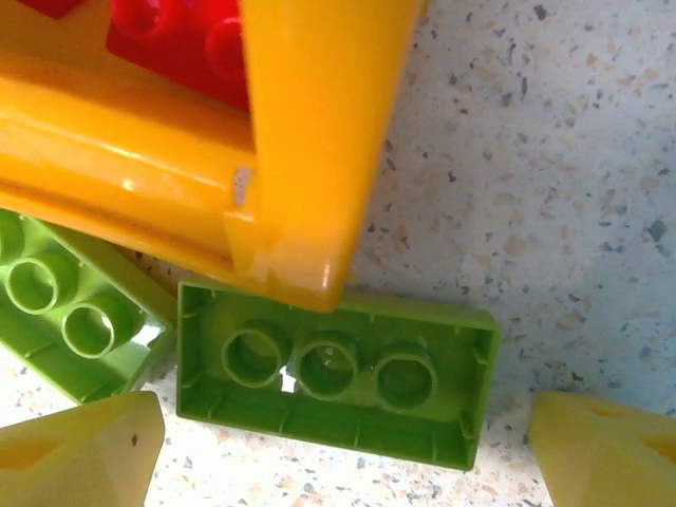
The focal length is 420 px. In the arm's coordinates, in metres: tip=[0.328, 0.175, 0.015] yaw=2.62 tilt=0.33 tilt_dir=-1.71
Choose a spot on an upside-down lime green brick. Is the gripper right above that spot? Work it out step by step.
Upside-down lime green brick: at (333, 375)
Where the gripper would land: (345, 411)
Error right in the picture ≈ -0.002 m
Error up in the picture ≈ 0.009 m
Picture right, in the arm's axes = (cos(yaw), sin(yaw)) = (cos(2.62), sin(2.62)) = (-0.867, 0.498)
Picture up, in the arm's axes = (-sin(yaw), cos(yaw)) = (-0.498, -0.867)
Move = error right × picture right + error up × picture up = -0.002 × (-0.867, 0.498) + 0.009 × (-0.498, -0.867) = (-0.003, -0.009) m
Goal = tip + move = (0.328, 0.175) + (-0.003, -0.009) = (0.325, 0.166) m
Length of the move = √((-0.003)² + (-0.009)²) = 0.009 m
Lined up (within 0.02 m)? 0.009 < 0.02, so yes
